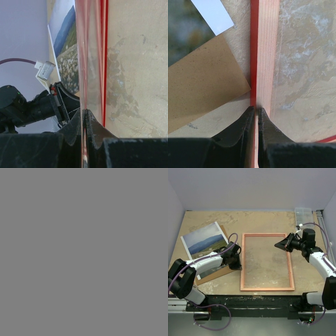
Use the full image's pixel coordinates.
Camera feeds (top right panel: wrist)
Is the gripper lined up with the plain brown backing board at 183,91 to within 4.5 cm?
no

